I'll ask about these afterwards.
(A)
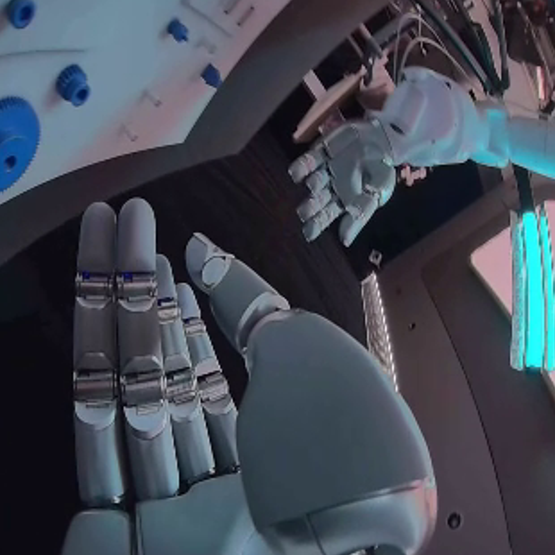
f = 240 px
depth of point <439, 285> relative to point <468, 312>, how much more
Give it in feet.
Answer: 1.4 feet.
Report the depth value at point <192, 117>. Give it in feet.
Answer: 1.1 feet.
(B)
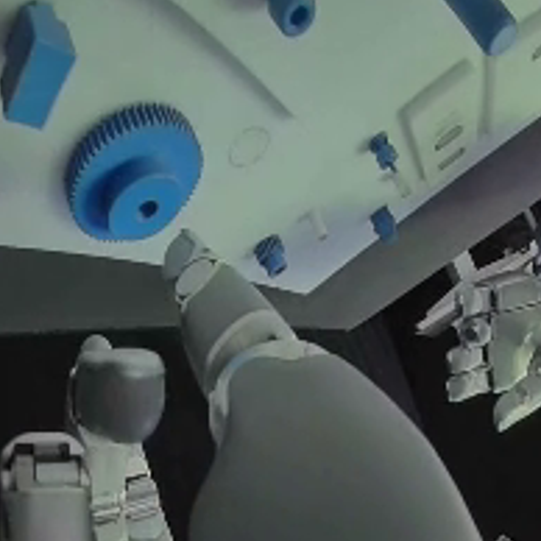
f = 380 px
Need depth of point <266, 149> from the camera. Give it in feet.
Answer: 0.7 feet.
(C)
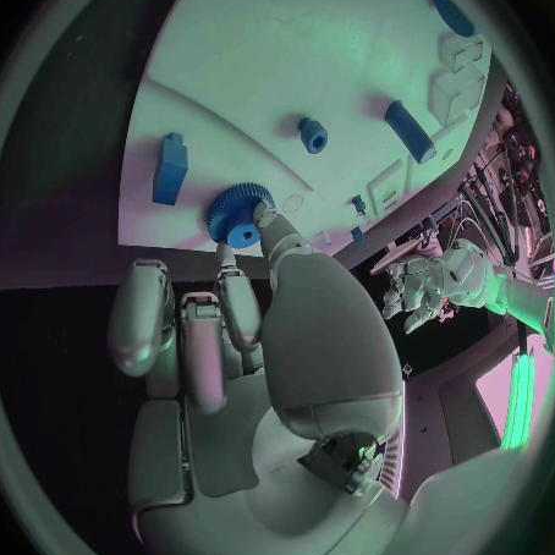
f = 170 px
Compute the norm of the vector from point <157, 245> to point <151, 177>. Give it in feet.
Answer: 0.2 feet.
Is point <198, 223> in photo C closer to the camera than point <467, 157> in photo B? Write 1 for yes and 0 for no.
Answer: 1
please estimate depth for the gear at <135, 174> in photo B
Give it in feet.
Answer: 0.5 feet.
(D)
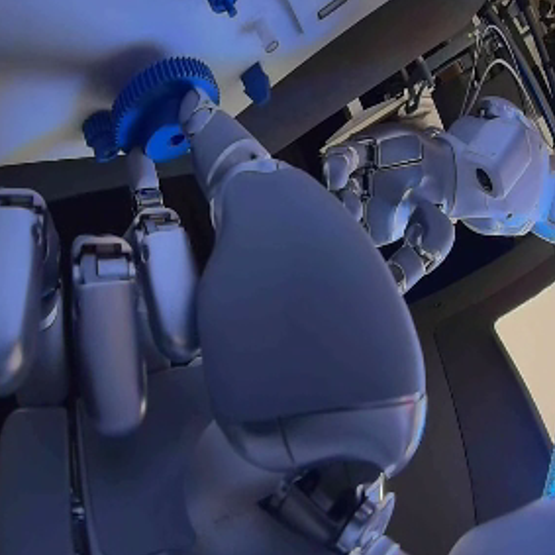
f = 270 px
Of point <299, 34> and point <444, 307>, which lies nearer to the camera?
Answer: Point <299, 34>.
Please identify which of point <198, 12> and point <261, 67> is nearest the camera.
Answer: Point <198, 12>.
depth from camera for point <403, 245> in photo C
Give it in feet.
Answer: 4.2 feet.
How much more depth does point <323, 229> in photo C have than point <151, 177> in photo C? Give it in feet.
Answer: 0.5 feet.
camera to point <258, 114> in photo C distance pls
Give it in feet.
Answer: 0.2 feet.
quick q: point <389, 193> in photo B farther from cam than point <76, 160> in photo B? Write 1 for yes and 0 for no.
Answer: 1
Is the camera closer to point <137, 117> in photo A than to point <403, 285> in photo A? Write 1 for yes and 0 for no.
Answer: 1
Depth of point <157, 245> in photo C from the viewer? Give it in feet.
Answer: 0.4 feet.
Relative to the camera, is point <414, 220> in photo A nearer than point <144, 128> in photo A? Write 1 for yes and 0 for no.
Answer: 0
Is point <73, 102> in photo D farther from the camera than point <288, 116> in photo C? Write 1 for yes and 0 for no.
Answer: 1
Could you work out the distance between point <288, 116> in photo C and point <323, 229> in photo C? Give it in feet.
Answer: 0.6 feet.
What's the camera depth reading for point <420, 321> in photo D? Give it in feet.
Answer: 8.2 feet.
